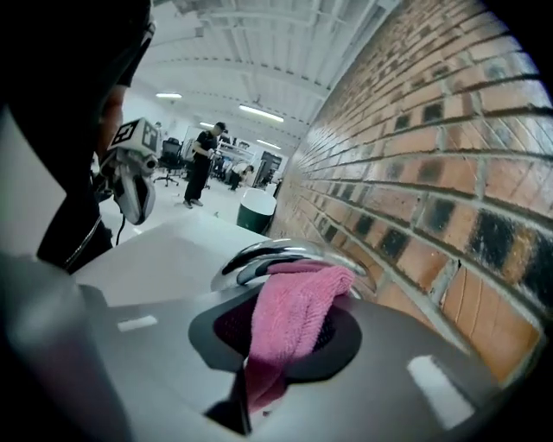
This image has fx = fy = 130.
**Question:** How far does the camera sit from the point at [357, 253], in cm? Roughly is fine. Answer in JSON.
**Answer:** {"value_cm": 22}

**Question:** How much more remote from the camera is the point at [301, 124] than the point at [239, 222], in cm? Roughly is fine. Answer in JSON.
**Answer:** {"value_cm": 116}

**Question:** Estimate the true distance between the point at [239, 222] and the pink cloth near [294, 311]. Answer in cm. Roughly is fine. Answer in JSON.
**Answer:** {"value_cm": 204}

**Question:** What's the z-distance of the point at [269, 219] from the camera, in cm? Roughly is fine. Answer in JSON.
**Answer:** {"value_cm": 208}

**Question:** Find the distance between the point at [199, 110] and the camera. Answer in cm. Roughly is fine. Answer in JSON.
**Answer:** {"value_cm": 311}

